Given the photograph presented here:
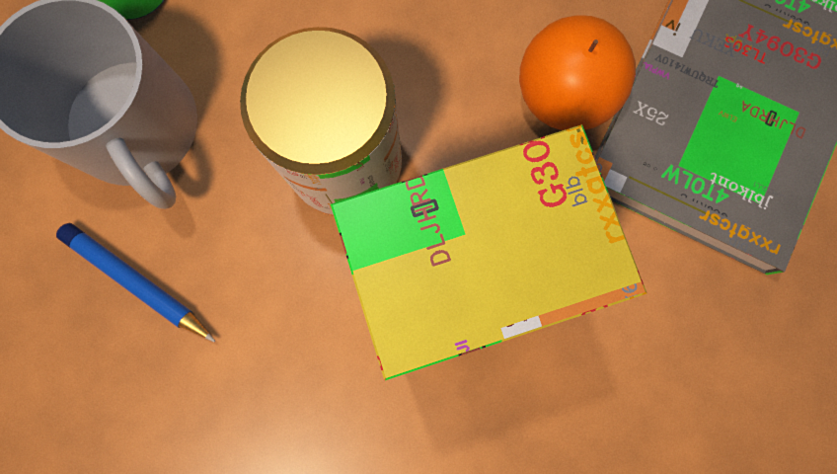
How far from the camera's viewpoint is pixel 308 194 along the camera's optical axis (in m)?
0.32

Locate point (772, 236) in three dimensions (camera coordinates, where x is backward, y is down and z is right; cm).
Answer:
(-35.8, 0.0, 21.4)

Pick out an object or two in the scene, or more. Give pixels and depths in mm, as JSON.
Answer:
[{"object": "mug", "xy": [86, 86], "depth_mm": 391}, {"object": "box", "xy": [486, 251], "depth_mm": 216}]

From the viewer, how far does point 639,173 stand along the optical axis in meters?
0.36

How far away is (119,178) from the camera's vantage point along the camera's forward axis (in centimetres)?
36.7

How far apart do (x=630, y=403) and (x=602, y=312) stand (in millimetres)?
57

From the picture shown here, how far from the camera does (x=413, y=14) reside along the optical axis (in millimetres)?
403

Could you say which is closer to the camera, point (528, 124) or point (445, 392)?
point (445, 392)

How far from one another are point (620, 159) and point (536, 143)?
165 millimetres

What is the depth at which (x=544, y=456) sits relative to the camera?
14.05 inches

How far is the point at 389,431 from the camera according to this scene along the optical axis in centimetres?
36.0

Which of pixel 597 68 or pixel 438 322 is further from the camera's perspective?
pixel 597 68

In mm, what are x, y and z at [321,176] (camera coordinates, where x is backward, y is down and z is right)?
(-280, -29, -46)

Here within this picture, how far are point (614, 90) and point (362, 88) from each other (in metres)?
0.15

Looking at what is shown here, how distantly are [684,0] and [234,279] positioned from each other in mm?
341

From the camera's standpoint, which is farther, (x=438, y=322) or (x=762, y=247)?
(x=762, y=247)

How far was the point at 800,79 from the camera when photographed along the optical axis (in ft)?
1.23

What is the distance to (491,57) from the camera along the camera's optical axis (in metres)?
0.40
